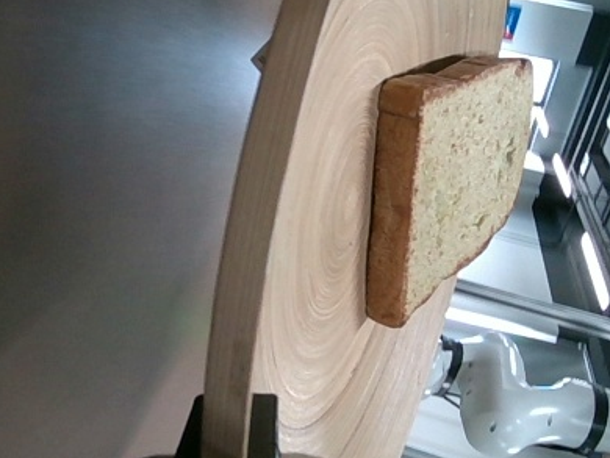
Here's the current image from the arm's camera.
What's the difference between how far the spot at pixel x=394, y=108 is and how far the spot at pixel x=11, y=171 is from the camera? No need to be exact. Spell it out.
Two inches
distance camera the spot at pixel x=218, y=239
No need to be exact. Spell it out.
Fifteen inches
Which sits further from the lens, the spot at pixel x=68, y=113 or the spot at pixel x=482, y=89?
The spot at pixel x=482, y=89
